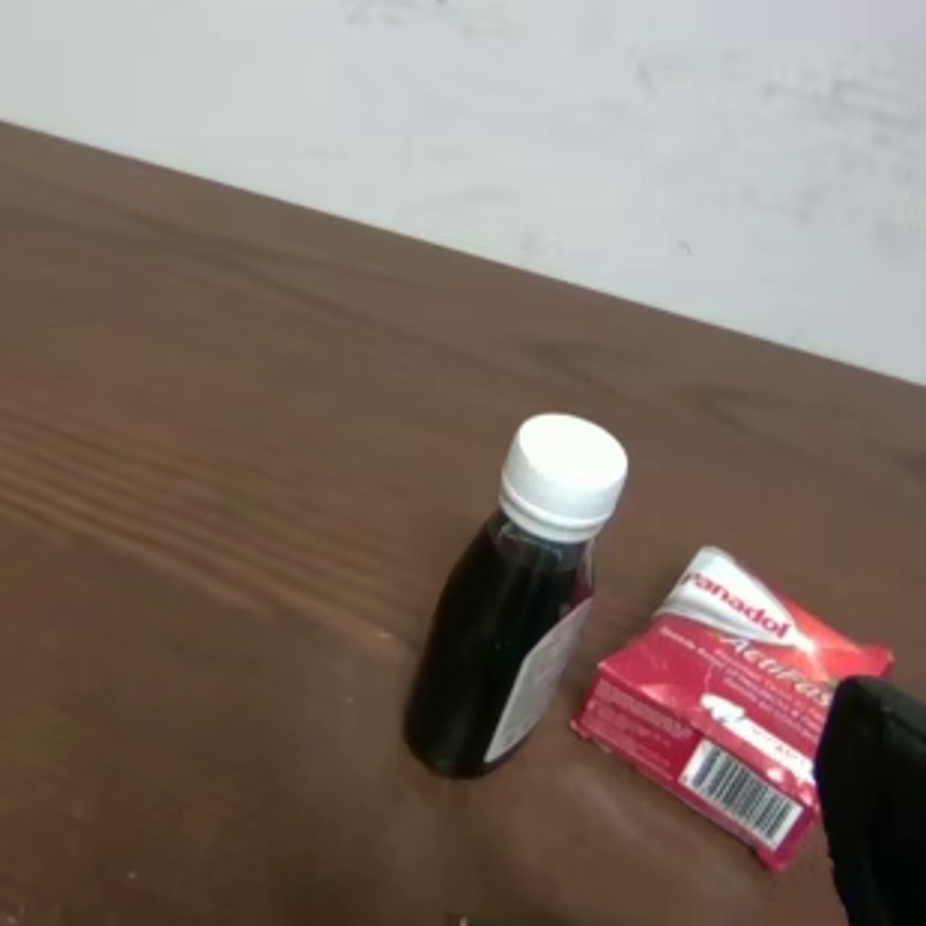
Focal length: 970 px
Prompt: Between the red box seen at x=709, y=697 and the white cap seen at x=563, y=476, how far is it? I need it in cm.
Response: 10.2 centimetres

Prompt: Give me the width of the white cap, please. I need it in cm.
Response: 2.8 centimetres

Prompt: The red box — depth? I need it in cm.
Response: 28.8 centimetres

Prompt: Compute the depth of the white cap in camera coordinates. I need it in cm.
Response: 24.0 centimetres

